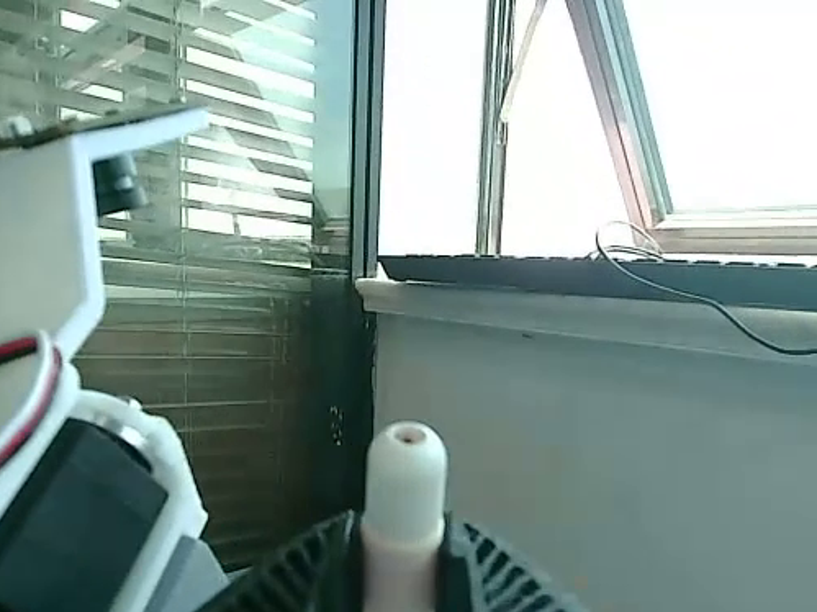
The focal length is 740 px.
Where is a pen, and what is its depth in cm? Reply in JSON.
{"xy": [405, 509], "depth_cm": 11.1}
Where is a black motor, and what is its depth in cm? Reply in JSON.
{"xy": [46, 493], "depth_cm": 12.1}
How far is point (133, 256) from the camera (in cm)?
65.9
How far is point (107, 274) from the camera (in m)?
0.647
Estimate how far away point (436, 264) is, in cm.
62.8
